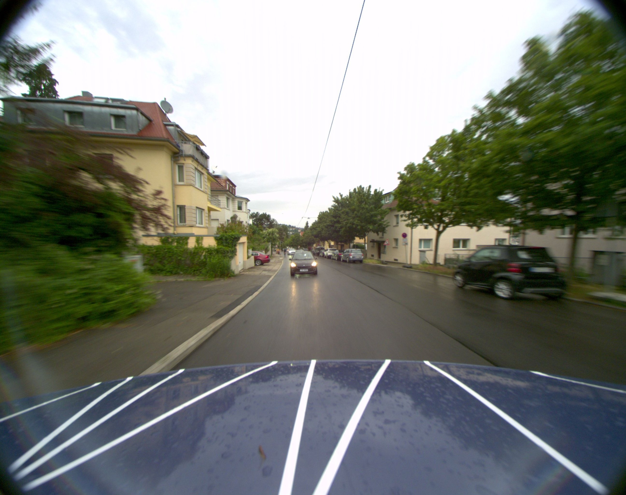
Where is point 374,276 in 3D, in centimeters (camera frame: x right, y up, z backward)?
(348, -153, -1259)

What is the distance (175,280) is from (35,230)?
7633mm

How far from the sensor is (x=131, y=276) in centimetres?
482

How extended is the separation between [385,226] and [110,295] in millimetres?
24362

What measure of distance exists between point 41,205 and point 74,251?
1.12m

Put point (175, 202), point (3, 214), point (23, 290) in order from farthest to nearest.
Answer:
point (175, 202), point (3, 214), point (23, 290)

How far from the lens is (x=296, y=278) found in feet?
42.5

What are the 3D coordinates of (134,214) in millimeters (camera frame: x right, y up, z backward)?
(-5348, 1066, -6548)

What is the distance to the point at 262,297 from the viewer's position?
789 centimetres

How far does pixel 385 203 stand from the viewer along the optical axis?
30.9 m

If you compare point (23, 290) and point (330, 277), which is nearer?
point (23, 290)

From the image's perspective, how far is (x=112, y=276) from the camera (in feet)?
14.7

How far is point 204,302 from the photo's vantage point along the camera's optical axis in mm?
6900

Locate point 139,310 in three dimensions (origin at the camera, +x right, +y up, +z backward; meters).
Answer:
(-3.83, -1.32, -4.81)

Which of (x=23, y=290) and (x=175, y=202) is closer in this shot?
(x=23, y=290)

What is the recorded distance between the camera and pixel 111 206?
17.7 ft

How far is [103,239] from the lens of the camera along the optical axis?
19.1 feet

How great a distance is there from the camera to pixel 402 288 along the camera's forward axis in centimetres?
887

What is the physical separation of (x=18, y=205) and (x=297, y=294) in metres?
7.01

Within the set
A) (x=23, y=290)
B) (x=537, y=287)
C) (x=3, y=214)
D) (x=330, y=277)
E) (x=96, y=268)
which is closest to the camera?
(x=23, y=290)

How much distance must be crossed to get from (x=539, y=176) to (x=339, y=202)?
28.1m

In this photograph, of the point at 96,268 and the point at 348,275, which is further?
the point at 348,275

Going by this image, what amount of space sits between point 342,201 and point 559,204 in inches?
1022
